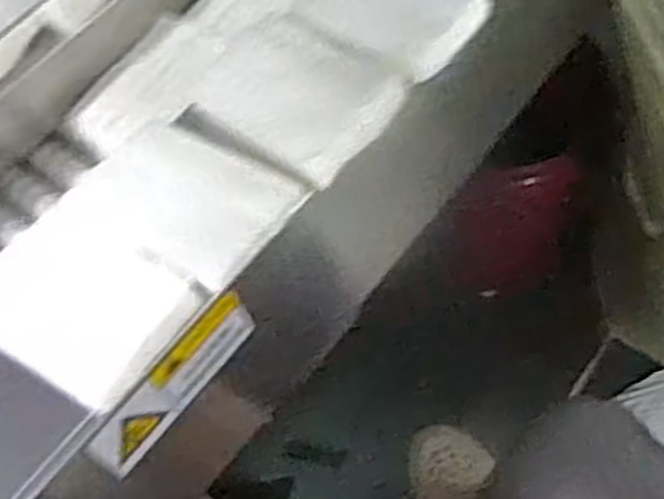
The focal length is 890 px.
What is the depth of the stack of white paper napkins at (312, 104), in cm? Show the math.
Edge pixels: (222, 53), (375, 140)
True size ≈ 10.0 cm
Apparent size = √((375 - 222)² + (140 - 53)²) = 176 px
Depth = focal length · true size / apparent size = 890 · 10.0 / 176 = 50.6 cm
